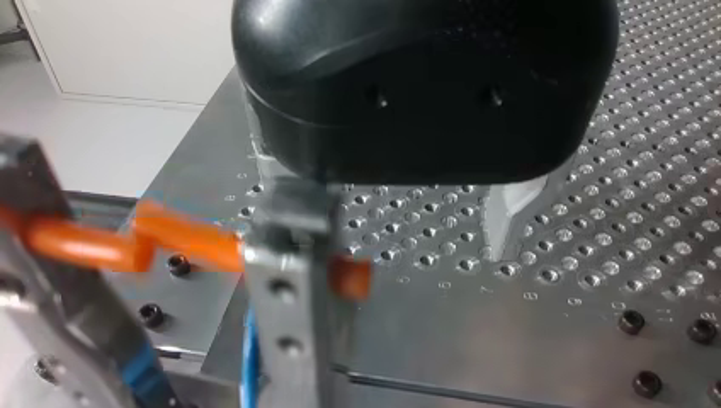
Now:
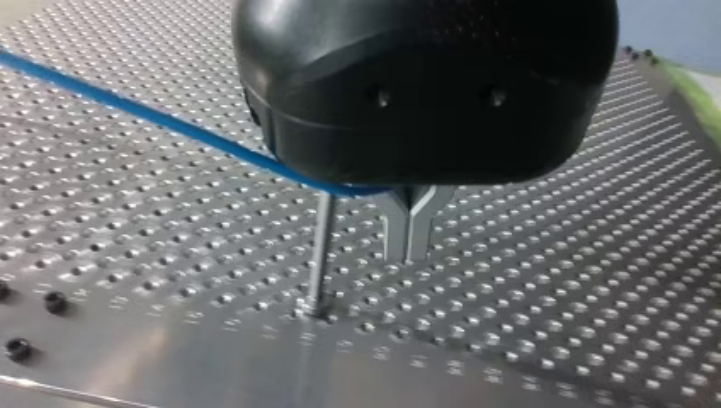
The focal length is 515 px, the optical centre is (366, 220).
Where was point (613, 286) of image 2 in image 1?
out of view
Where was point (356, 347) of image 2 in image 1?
out of view
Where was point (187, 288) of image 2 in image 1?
out of view
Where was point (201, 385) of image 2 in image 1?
out of view
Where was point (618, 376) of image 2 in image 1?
out of view
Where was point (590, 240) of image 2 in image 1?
out of view
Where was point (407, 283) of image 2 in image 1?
out of view
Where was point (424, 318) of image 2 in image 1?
out of view
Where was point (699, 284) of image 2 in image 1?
out of view
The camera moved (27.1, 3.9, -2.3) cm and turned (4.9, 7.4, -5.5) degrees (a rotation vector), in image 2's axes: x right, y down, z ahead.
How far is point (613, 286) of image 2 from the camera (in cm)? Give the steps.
Same point in image 1: out of view, so can't triangulate
Estimated depth ≈ 35.2 cm
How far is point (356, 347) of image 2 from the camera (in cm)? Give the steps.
Same point in image 1: out of view, so can't triangulate
Estimated depth ≈ 27.8 cm
